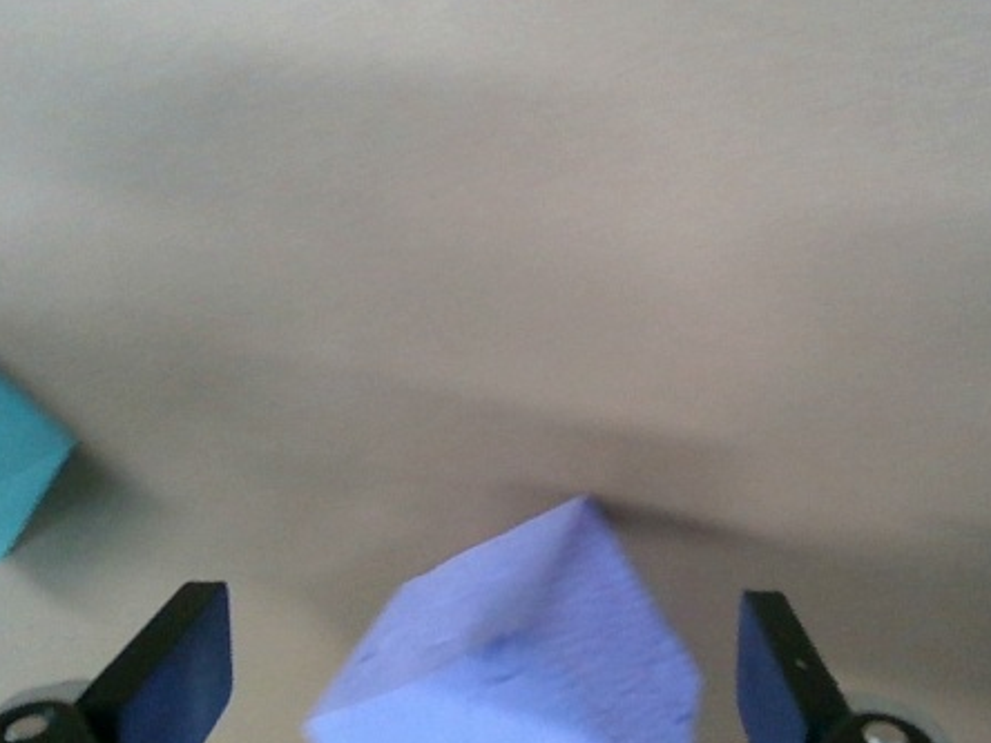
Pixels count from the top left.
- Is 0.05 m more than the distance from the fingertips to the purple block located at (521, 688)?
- yes
